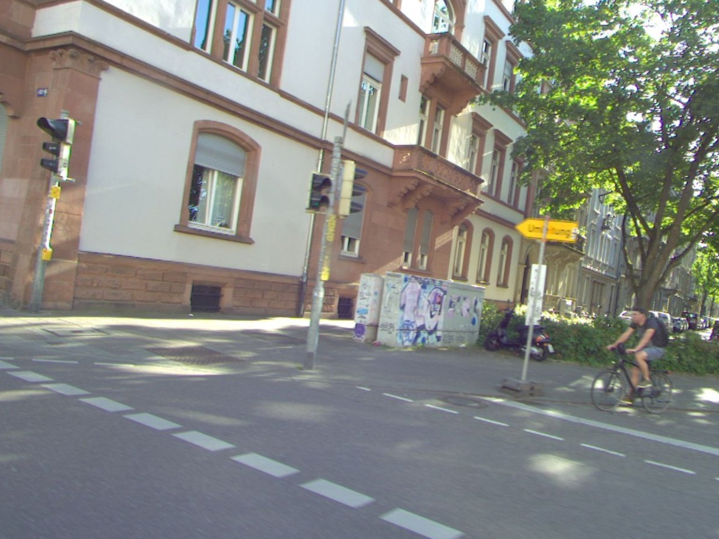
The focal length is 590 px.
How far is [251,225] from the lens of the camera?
15.1 m

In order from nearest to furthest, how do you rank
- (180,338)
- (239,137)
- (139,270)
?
(180,338)
(139,270)
(239,137)

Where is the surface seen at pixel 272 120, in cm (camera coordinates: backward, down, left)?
(-1498, -361, 215)

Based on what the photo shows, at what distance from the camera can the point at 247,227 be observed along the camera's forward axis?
1494cm

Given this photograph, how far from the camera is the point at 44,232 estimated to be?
10696mm

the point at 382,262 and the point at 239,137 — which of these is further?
the point at 382,262

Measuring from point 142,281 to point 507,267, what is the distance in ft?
67.0

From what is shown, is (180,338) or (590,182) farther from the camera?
(590,182)

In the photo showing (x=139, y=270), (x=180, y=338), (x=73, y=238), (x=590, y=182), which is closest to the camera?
(x=180, y=338)

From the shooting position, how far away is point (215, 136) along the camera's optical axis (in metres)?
14.2

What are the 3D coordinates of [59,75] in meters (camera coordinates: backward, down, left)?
(-11.27, -3.44, 5.49)

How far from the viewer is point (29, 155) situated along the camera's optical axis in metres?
11.8

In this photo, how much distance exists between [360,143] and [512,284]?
14.8 m

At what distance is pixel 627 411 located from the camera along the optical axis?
990 centimetres

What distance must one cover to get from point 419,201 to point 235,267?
862 centimetres

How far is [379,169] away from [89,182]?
9226 mm

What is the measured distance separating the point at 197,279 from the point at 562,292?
28.5 metres

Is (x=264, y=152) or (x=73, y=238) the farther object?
(x=264, y=152)

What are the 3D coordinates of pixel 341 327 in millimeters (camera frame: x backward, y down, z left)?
(-16080, 1516, 463)

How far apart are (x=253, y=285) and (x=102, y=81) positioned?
5.63 meters

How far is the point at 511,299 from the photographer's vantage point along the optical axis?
29.8 metres

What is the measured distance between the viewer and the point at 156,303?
1301 cm

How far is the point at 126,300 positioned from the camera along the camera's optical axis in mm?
12449
